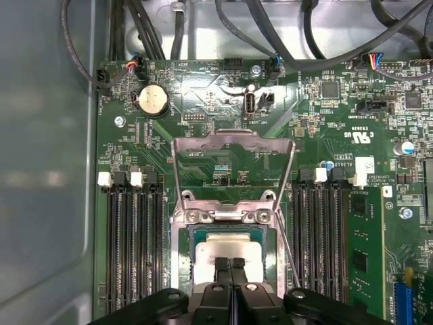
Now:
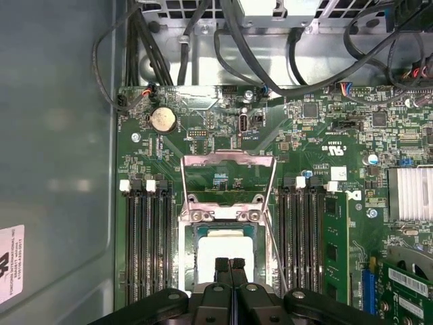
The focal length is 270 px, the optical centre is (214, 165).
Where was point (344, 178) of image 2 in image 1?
[371, 171]
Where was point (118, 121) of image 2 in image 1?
[98, 102]
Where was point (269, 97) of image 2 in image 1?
[281, 73]
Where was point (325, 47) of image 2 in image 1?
[346, 16]
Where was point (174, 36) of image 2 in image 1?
[167, 5]
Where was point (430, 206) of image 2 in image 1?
out of view
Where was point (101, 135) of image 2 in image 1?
[75, 116]
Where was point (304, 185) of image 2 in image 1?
[325, 179]
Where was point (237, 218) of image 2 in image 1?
[242, 219]
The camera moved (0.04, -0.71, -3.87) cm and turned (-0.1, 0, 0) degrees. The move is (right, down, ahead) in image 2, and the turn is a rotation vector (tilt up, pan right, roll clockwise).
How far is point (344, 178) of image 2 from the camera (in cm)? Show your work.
Same point in image 1: (371, 171)
Lens distortion: small
With the camera's turn undone = (371, 171) rotated by (0.1, 0, 0) degrees = (371, 171)
Parallax in x = 371 - 344 = 27 px
Pixels from centre = 371 - 214 = 157 px
Depth = (focal length * move right - pixels from centre * move ahead) / parallax = (270 * 0.04 - 157 * (-3.87)) / 27 = (10.8 - (-607.59)) / 27 = 618.39 / 27 = 22.9 cm
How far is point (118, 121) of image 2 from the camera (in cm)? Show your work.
Same point in image 1: (98, 102)
Lens distortion: small
With the camera's turn undone = (98, 102) rotated by (0.1, 0, 0) degrees = (98, 102)
Parallax in x = 98 - 118 = -20 px
Pixels from centre = 98 - 214 = -116 px
Depth = (focal length * move right - pixels from centre * move ahead) / parallax = (270 * 0.04 - (-116) * (-3.87)) / (-20) = (10.8 - 448.92) / (-20) = -438.12 / (-20) = 21.9 cm
